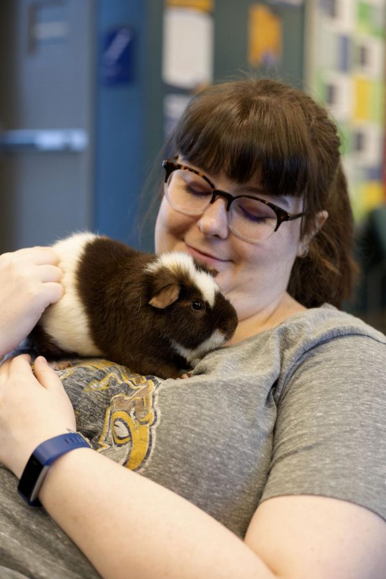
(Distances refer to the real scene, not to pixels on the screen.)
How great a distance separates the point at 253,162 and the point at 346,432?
0.60 metres

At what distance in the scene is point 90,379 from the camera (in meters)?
1.28

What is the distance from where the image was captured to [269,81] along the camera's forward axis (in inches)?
60.7

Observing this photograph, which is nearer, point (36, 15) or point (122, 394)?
point (122, 394)

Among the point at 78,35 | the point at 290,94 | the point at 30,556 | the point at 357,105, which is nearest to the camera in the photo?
the point at 30,556

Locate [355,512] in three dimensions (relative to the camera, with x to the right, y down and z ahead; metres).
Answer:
(0.24, 0.33, 0.97)

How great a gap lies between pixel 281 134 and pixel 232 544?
2.71ft

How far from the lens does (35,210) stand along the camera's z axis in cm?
378

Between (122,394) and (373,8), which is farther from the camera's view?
(373,8)

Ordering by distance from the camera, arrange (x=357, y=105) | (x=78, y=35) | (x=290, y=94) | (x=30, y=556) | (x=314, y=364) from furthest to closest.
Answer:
(x=357, y=105), (x=78, y=35), (x=290, y=94), (x=314, y=364), (x=30, y=556)

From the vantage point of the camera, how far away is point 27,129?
373 centimetres

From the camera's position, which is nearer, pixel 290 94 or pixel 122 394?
pixel 122 394

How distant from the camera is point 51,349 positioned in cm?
147

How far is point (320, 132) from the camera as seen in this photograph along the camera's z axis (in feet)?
4.89

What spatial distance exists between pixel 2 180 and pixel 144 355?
2.80m

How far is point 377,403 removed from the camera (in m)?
1.11

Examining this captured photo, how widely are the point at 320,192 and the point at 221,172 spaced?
26 cm

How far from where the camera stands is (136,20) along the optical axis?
336 centimetres

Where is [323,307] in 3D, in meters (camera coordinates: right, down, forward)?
(0.31, 0.04, 1.52)

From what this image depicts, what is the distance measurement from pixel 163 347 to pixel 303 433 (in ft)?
1.45

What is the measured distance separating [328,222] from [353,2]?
4285 mm

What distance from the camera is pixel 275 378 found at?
1199 millimetres

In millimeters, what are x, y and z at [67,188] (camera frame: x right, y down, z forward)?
(-700, -560, 3629)
